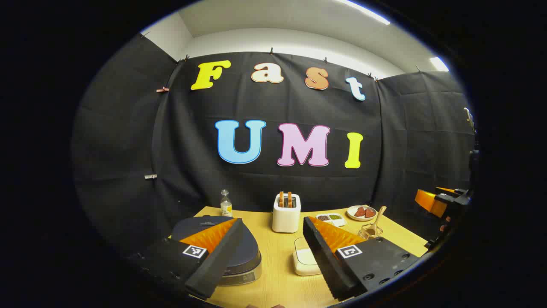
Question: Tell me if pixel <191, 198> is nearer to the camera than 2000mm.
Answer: Yes

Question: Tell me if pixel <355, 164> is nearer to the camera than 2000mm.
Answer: Yes

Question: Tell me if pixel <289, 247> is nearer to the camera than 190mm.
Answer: No

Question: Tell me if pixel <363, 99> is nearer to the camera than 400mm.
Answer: No

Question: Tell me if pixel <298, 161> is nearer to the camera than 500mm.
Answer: No

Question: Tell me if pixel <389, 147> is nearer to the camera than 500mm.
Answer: No

